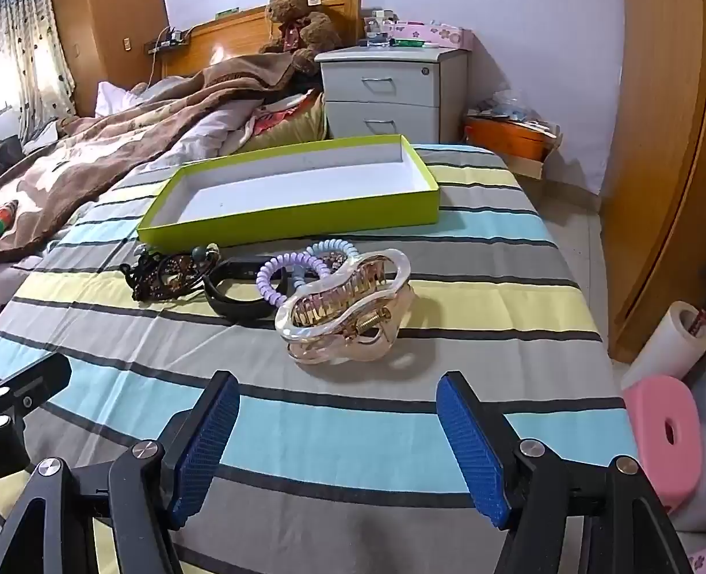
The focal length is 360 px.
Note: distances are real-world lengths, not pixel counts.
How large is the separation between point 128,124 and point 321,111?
0.779 m

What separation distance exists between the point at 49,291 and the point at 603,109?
1.618m

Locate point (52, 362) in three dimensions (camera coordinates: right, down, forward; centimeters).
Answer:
(-13.9, 3.5, 11.8)

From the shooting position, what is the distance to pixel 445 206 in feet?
1.074

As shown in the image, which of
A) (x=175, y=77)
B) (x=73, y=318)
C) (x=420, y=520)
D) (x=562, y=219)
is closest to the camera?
(x=420, y=520)

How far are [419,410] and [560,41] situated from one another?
142.0cm

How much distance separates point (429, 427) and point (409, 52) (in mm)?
1045

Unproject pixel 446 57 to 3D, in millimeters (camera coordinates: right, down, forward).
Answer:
(293, -695, 886)

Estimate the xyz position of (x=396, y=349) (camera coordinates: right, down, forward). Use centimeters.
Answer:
(2.6, 3.8, 21.0)

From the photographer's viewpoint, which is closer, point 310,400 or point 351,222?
point 310,400

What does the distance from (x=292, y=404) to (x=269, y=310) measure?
0.072 m

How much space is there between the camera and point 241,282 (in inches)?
10.47

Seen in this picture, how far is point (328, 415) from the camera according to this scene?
0.180 meters

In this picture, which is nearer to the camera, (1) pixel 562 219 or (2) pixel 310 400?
(2) pixel 310 400

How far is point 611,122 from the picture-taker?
98.6cm

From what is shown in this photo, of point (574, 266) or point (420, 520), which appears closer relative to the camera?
point (420, 520)

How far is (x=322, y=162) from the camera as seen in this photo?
40.4 centimetres

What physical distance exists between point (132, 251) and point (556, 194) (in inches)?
59.41

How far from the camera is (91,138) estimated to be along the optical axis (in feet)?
3.912

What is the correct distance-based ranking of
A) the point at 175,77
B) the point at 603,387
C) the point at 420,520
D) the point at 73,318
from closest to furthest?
1. the point at 420,520
2. the point at 603,387
3. the point at 73,318
4. the point at 175,77

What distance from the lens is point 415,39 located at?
1033 millimetres

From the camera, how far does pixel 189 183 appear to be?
1.303 feet

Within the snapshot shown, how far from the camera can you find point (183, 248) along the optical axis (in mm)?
297
